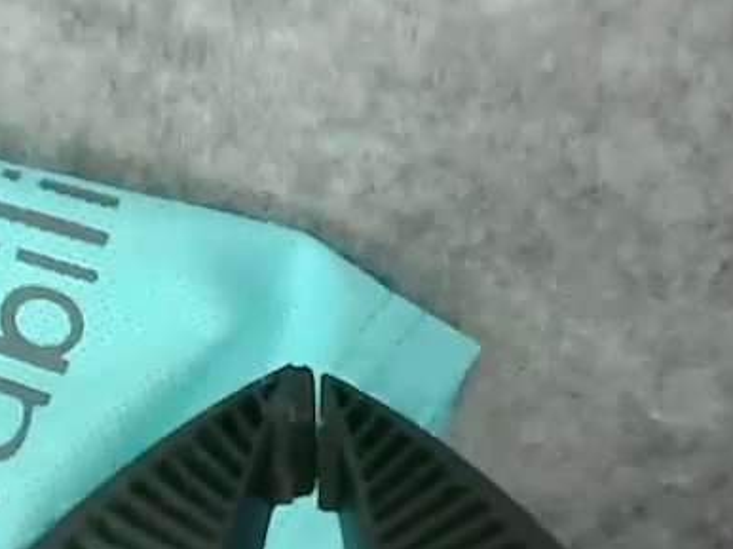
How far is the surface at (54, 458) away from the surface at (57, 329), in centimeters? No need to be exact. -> 2 cm.
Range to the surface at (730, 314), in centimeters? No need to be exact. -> 14 cm.
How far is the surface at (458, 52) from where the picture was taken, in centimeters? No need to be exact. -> 13 cm.
